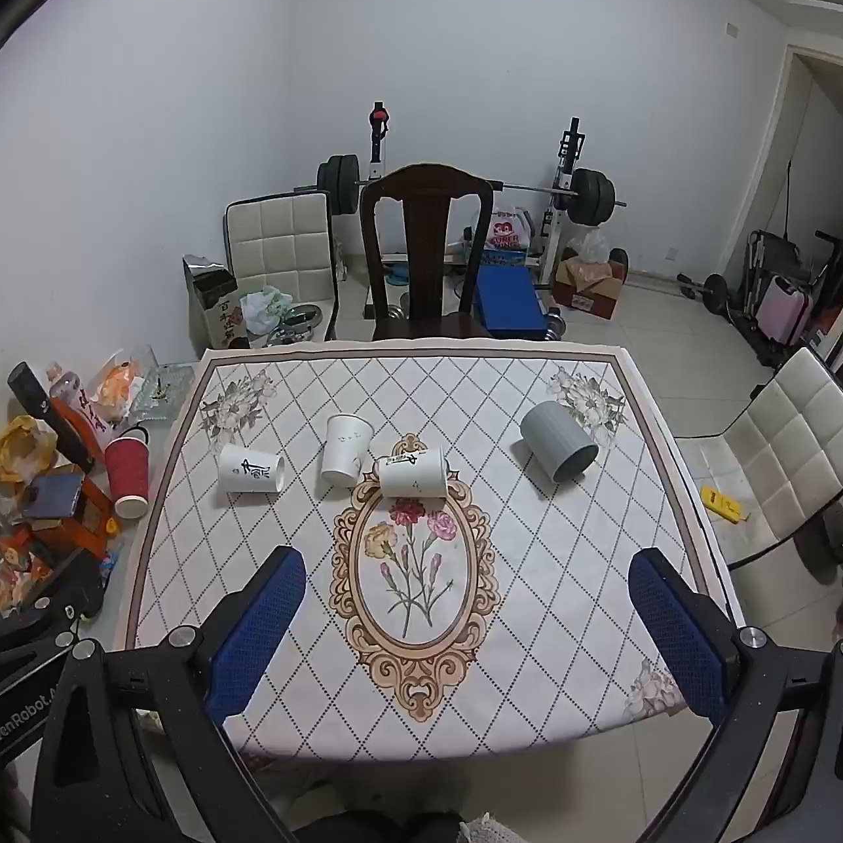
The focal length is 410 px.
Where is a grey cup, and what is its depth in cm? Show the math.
Position in the image: (559, 441)
Edge pixels: (531, 409), (582, 472)
Size in pixels = sqrt((582 - 531)^2 + (472 - 409)^2) = 81 px
Actual size ≈ 12.2 cm
Depth = focal length * actual size / size in pixels = 410 * 12.2 / 81 = 61.8 cm
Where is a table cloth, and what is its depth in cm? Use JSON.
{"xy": [535, 647], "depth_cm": 44.9}
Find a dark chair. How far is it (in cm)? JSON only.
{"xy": [427, 247], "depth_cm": 123.3}
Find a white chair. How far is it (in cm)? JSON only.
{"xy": [797, 444], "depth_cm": 83.5}
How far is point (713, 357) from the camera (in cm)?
215.0
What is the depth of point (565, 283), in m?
2.157
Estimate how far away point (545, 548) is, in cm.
53.9
